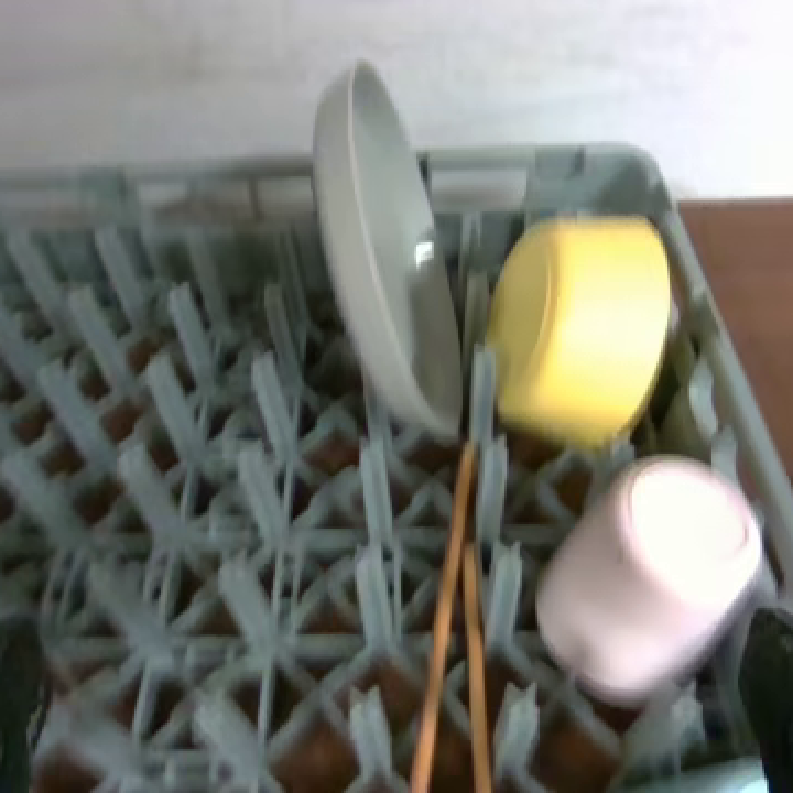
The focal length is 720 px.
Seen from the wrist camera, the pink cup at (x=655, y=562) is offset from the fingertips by 9.1 centimetres right.
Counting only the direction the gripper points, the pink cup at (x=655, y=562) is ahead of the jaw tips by 13.2 centimetres.
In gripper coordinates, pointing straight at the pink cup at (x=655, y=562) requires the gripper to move down.
